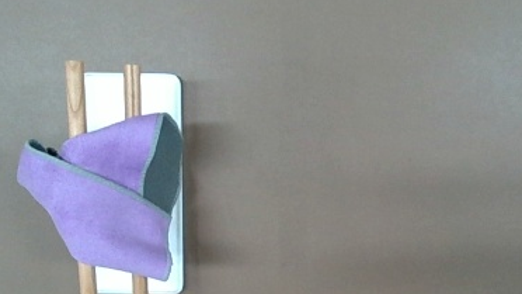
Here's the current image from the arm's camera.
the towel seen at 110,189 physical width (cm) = 13.9
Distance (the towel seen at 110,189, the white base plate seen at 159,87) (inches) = 6.1
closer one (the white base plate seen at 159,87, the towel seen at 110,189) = towel
